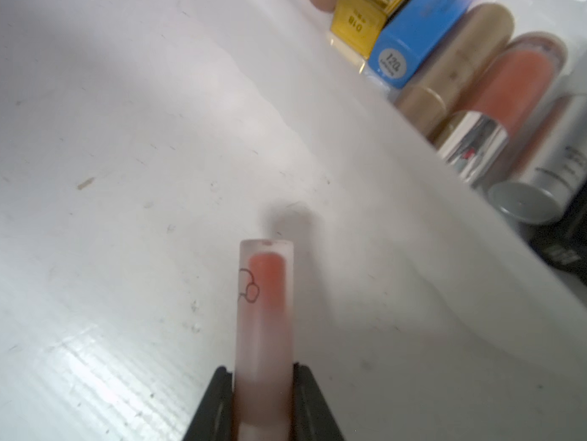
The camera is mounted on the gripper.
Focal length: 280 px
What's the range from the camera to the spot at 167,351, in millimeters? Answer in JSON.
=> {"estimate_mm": 105}
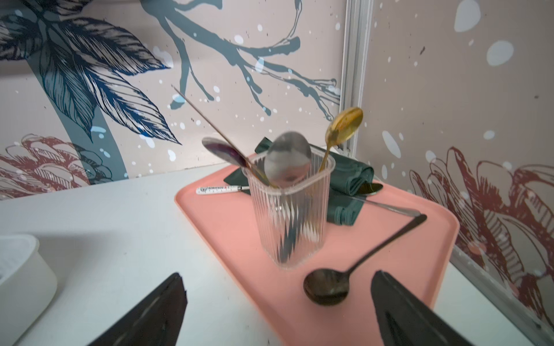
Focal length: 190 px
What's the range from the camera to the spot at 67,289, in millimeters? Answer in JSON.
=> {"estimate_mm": 232}
